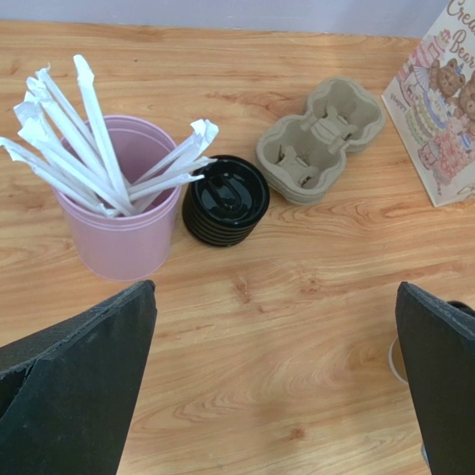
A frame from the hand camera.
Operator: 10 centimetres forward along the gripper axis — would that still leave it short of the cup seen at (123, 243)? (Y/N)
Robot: Y.
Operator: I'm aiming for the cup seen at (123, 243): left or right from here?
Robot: left
